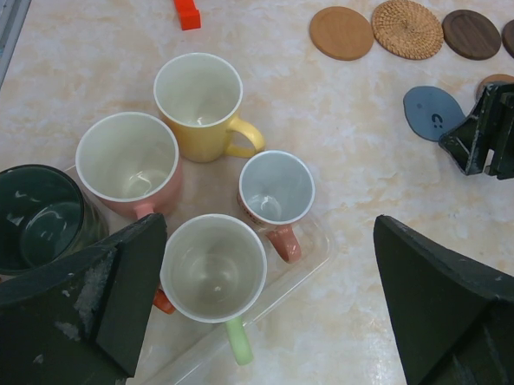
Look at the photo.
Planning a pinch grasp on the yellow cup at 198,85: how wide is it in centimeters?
7.3 cm.

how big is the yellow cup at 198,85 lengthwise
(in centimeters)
10.6 cm.

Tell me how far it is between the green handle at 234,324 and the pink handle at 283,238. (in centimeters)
8.7 cm.

